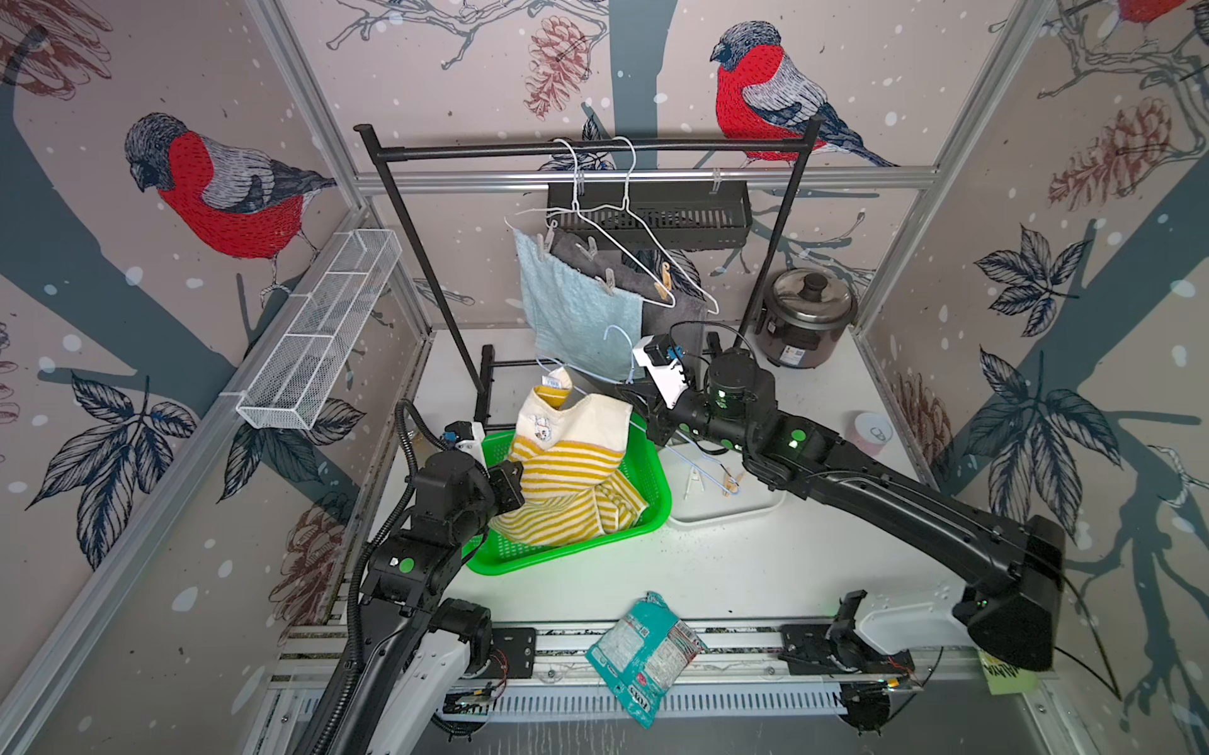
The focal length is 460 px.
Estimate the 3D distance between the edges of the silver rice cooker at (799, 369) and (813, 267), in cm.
23.7
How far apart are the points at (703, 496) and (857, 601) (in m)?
0.318
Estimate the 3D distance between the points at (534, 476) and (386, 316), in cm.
63.4
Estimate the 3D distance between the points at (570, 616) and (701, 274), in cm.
82.6
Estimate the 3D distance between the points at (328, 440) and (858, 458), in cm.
92.3
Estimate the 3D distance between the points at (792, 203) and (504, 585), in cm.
82.5
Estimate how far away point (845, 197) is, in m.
1.000
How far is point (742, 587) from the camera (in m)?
0.816
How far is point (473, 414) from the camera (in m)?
1.051
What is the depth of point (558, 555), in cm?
75.9
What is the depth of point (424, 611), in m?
0.487
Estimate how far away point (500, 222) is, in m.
0.868
